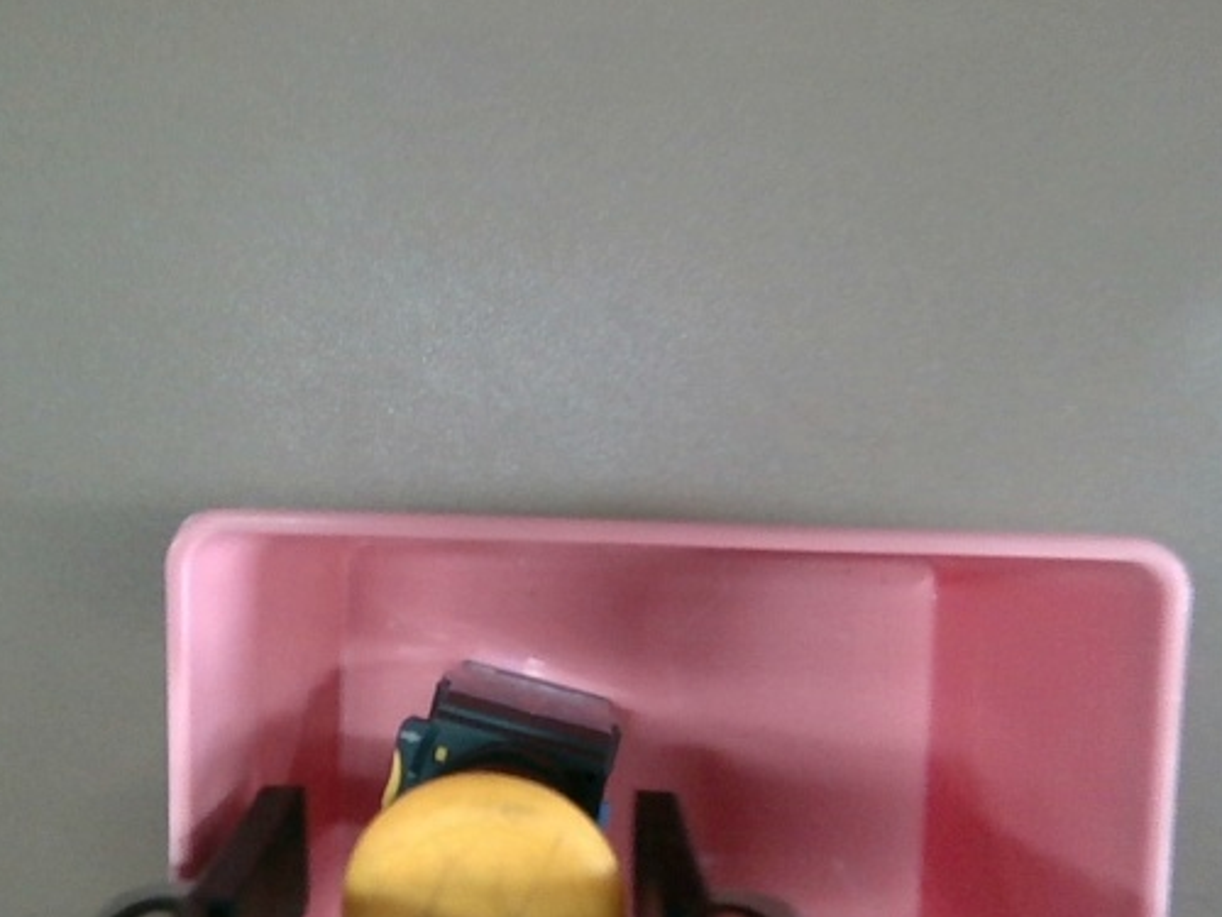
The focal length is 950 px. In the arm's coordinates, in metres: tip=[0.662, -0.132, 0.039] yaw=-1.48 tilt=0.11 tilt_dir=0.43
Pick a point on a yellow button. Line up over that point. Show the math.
Yellow button: pixel (482, 910)
Where the gripper would land: (474, 842)
Error right in the picture ≈ 0.004 m
Error up in the picture ≈ 0.004 m
Picture right, in the arm's axes = (cos(yaw), sin(yaw)) = (cos(-1.48), sin(-1.48)) = (0.091, -0.996)
Picture up, in the arm's axes = (-sin(yaw), cos(yaw)) = (0.996, 0.091)
Move = error right · picture right + error up · picture up = 0.004 · (0.091, -0.996) + 0.004 · (0.996, 0.091) = (0.004, -0.004) m
Target = tip + move = (0.662, -0.132) + (0.004, -0.004) = (0.666, -0.136) m
Distance to move = √(0.004² + (-0.004)²) = 0.006 m
Lined up before moving (within 0.02 m)? 0.006 < 0.02, so yes
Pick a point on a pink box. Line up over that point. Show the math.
Pink box: pixel (1020, 715)
Where the gripper would land: (474, 842)
Error right in the picture ≈ 0.098 m
Error up in the picture ≈ 0.019 m
Picture right, in the arm's axes = (cos(yaw), sin(yaw)) = (cos(-1.48), sin(-1.48)) = (0.091, -0.996)
Picture up, in the arm's axes = (-sin(yaw), cos(yaw)) = (0.996, 0.091)
Move = error right · picture right + error up · picture up = 0.098 · (0.091, -0.996) + 0.019 · (0.996, 0.091) = (0.028, -0.096) m
Target = tip + move = (0.662, -0.132) + (0.028, -0.096) = (0.690, -0.228) m
Distance to move = √(0.028² + (-0.096)²) = 0.100 m
Lined up before moving (within 0.02 m)? 0.100 ≥ 0.02, so no
